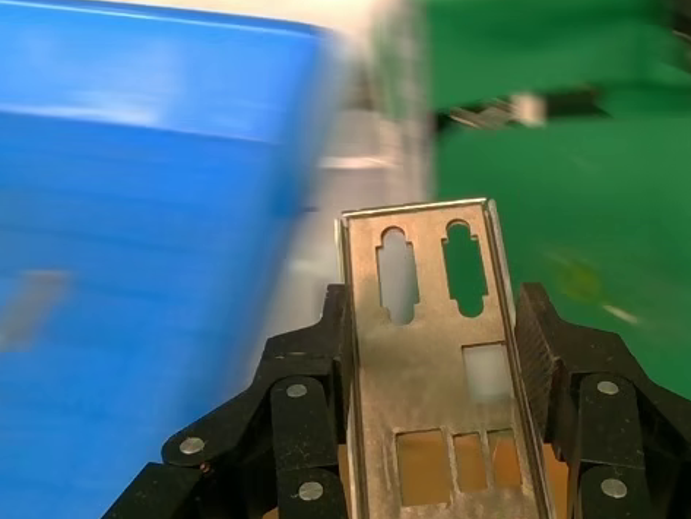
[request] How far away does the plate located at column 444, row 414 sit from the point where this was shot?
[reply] 148 mm
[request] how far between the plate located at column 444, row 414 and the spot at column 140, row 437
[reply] 144 mm
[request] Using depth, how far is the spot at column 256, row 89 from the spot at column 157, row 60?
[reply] 57 mm
